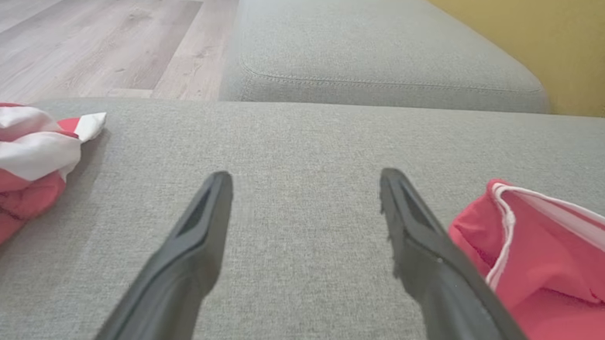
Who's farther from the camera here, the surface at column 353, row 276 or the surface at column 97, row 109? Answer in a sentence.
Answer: Of the surface at column 353, row 276 and the surface at column 97, row 109, the more distant from the viewpoint is the surface at column 97, row 109.
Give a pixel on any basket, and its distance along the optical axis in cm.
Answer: This photo doesn't show any basket.
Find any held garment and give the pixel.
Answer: I don't see any held garment in this image.
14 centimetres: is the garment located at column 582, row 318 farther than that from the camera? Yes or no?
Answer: yes
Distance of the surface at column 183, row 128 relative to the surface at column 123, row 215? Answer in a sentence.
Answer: The 3D distance between the surface at column 123, row 215 and the surface at column 183, row 128 comes to 12 centimetres.
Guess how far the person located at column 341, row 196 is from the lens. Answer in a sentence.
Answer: I can't answer that: there isn't a person in the photo.
